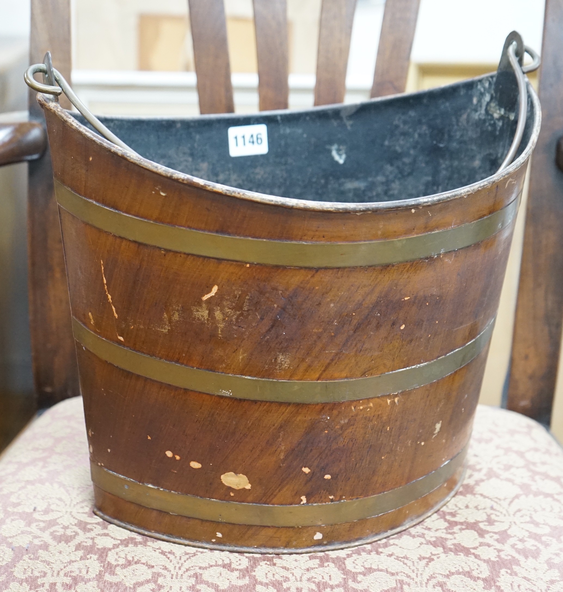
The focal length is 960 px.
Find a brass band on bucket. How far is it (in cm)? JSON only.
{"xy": [282, 247], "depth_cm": 61.3}
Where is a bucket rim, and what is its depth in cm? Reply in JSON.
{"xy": [300, 202], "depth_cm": 59.7}
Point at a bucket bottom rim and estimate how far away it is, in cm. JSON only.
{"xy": [285, 549], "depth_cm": 68.9}
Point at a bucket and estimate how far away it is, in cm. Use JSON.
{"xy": [286, 308], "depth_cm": 62.6}
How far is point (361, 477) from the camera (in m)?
0.68
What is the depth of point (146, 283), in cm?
63.4
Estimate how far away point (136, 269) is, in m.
0.63
